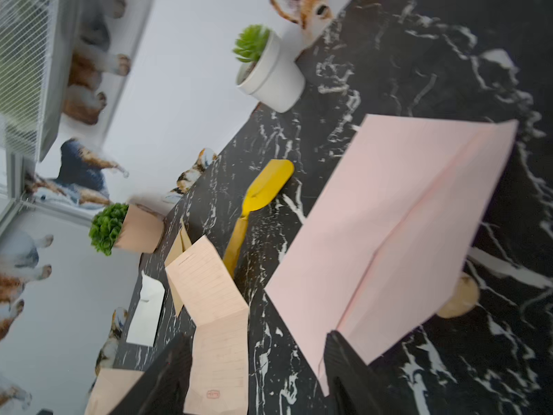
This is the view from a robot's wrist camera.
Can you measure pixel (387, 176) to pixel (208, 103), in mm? Around 446 mm.
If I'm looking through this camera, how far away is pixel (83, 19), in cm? Maybe 38.2 cm.
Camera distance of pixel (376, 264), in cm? 19.7 cm from the camera.
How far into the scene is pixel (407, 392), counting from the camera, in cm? About 15.4 cm.
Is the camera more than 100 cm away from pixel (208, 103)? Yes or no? No
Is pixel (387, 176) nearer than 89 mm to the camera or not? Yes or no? No
